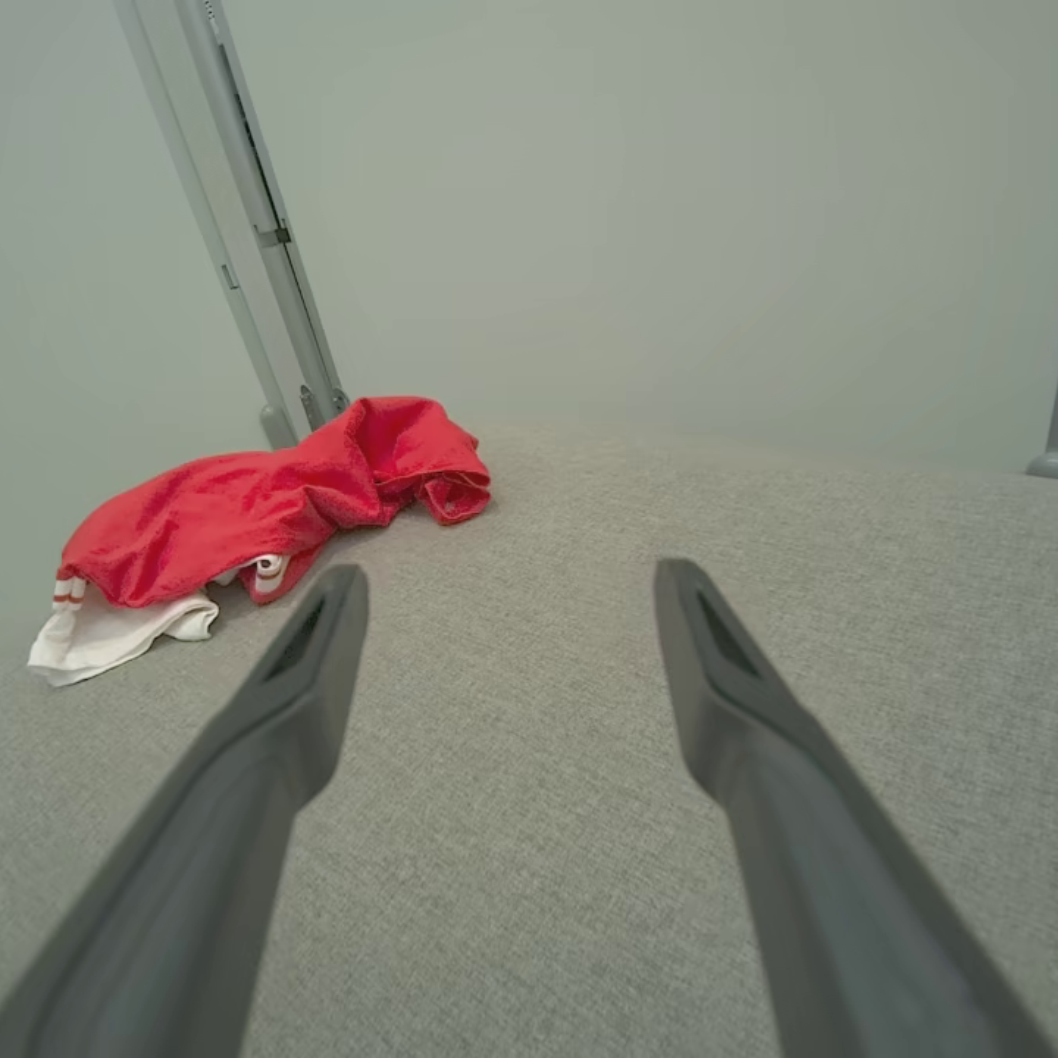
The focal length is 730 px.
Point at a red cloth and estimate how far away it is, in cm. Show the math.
Position in the image: (246, 504)
Opposite edges: (89, 583), (475, 440)
Size in the image = √((475 - 89)² + (583 - 440)²) = 412 px
Real size ≈ 23.1 cm
Distance from the camera = focal length × real size / size in the image = 730 × 23.1 / 412 = 40.9 cm
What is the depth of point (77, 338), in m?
0.96
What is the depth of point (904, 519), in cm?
34.6
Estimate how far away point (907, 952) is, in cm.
5.8
